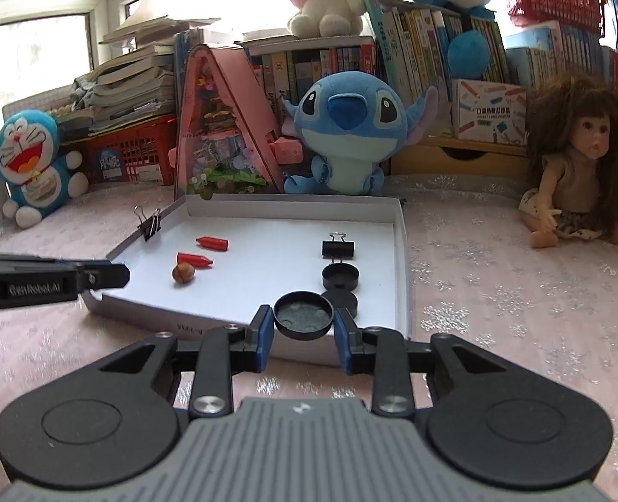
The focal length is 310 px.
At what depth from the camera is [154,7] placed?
0.433 meters

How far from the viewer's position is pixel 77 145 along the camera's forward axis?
535 mm

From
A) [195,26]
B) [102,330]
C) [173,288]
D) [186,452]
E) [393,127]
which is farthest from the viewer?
[195,26]

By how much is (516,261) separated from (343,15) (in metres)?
0.460

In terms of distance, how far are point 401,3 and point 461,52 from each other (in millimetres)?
134

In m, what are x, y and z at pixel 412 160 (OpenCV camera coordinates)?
(0.159, -0.137, 0.452)

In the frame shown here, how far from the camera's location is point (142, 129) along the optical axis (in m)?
0.508

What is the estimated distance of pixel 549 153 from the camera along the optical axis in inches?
12.90

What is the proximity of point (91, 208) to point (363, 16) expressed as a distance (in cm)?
62.2

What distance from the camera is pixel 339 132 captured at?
0.358m

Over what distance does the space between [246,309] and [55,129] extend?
1.984 feet

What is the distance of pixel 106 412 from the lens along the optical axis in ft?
0.157

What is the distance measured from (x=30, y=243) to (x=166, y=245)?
12.64 inches

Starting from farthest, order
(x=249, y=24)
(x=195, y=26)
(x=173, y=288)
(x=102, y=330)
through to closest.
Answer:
(x=249, y=24)
(x=195, y=26)
(x=173, y=288)
(x=102, y=330)

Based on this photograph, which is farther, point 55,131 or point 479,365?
point 55,131

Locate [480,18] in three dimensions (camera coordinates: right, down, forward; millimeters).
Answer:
(295, -388, 367)

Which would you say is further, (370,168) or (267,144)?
(267,144)

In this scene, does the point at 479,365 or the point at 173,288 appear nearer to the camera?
the point at 479,365

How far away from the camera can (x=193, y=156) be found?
0.438 metres

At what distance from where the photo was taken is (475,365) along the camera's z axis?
72 millimetres

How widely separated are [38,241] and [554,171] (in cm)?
82.5

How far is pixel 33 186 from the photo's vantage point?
1.524ft

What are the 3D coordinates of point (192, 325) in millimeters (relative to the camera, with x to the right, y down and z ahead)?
(-86, 56, 221)
